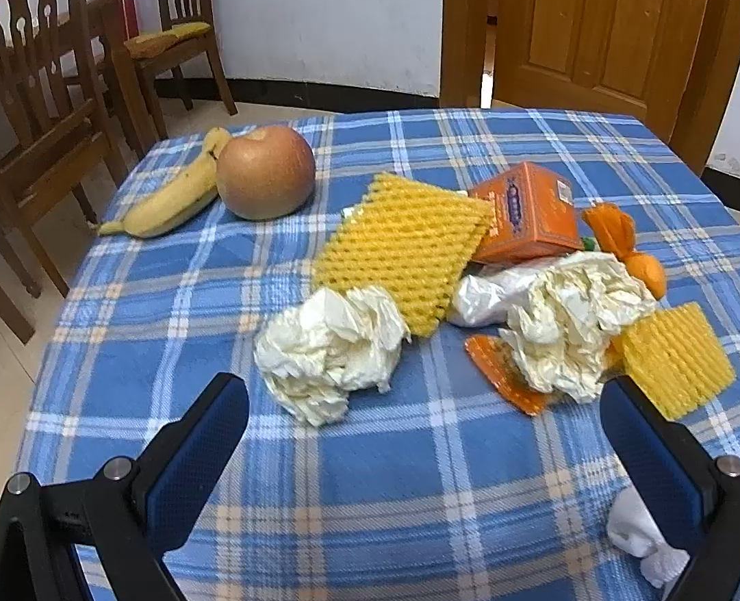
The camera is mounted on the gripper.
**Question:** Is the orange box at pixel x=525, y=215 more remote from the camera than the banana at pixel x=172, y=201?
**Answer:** nope

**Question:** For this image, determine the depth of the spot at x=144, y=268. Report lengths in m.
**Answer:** 0.277 metres.

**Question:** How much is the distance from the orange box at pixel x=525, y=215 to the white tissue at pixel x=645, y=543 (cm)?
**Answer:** Estimated: 16.8 centimetres.

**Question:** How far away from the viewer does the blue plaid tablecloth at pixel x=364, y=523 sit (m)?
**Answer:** Looks like 0.166 metres.

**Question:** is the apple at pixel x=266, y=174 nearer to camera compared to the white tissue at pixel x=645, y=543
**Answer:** nope

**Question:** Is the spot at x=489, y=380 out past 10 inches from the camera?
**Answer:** nope

